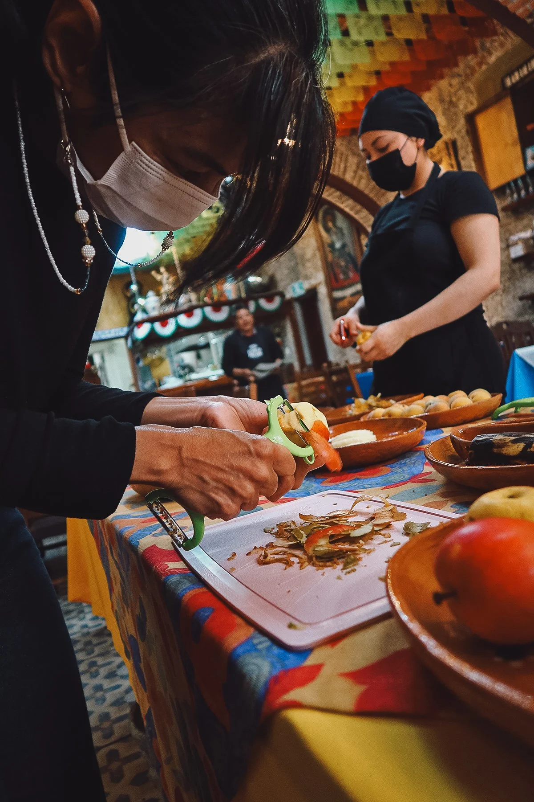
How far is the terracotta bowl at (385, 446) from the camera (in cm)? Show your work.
Edge pixels: (330, 437), (425, 421)
Physical span ~ 23.1 cm
Span in pixels = sqrt((425 - 330)**2 + (437 - 421)**2) = 96 px
Focal length ~ 540 px
Depth = focal length * physical span / span in pixels = 540 * 23.1 / 96 = 129.9 cm
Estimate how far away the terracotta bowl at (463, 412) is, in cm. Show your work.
Edge pixels: (413, 418), (502, 395)
Physical span ~ 26.7 cm
Span in pixels = sqrt((502 - 413)**2 + (418 - 395)**2) = 92 px
Depth = focal length * physical span / span in pixels = 540 * 26.7 / 92 = 156.7 cm
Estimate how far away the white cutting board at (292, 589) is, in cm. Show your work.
Edge pixels: (214, 591), (455, 515)
Physical span ~ 29.6 cm
Span in pixels = sqrt((455 - 214)**2 + (591 - 515)**2) = 253 px
Depth = focal length * physical span / span in pixels = 540 * 29.6 / 253 = 63.2 cm
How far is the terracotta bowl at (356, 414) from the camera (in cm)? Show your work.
Edge pixels: (326, 418), (422, 393)
Physical span ~ 35.3 cm
Span in pixels = sqrt((422 - 326)**2 + (418 - 393)**2) = 99 px
Depth = focal length * physical span / span in pixels = 540 * 35.3 / 99 = 192.5 cm
